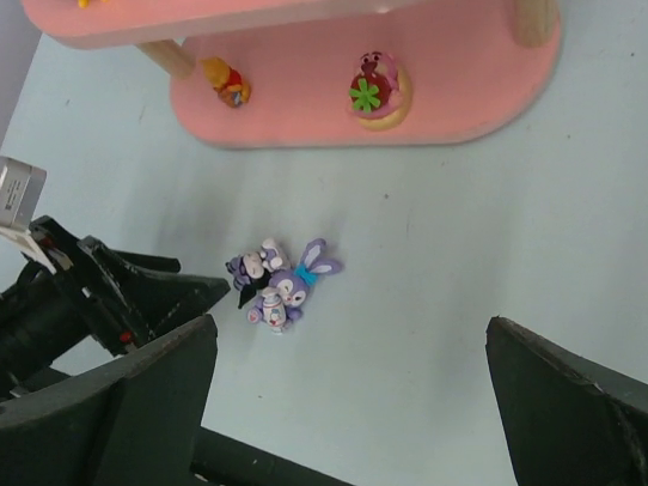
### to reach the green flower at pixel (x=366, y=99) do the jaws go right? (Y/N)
Y.

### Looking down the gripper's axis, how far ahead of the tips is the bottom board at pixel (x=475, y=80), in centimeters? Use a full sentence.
The approach-axis offset between the TCP and the bottom board at pixel (x=475, y=80) is 28.7 cm.

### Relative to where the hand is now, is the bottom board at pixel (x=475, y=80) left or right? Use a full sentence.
With the gripper as reference, the bottom board at pixel (x=475, y=80) sits to the right.

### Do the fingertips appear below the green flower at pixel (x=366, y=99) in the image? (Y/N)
Y.

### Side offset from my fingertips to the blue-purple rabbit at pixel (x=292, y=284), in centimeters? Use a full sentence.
With respect to the gripper tips, the lateral displacement of the blue-purple rabbit at pixel (x=292, y=284) is 5.2 cm left.

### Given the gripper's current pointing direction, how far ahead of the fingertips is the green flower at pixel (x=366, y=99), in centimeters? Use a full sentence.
The forward offset of the green flower at pixel (x=366, y=99) from the gripper's fingertips along the gripper's axis is 25.3 cm.

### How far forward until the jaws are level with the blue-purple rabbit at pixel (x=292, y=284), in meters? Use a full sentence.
The forward distance from the fingertips along the approach axis to the blue-purple rabbit at pixel (x=292, y=284) is 0.169 m.

